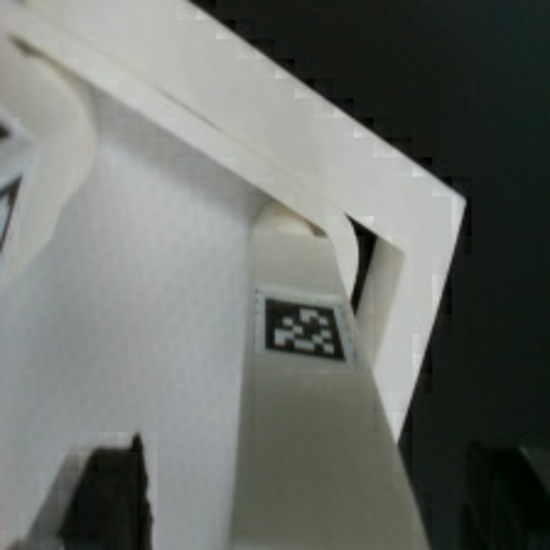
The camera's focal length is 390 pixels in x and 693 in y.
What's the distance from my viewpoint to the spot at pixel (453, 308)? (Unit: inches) 8.1 inches
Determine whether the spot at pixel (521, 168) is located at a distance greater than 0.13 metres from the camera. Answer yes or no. yes
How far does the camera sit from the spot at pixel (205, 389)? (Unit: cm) 19.6 centimetres
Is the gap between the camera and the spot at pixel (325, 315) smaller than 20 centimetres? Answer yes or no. yes
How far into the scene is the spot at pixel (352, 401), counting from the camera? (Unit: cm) 8.5 centimetres
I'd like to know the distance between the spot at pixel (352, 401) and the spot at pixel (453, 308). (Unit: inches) 5.6 inches
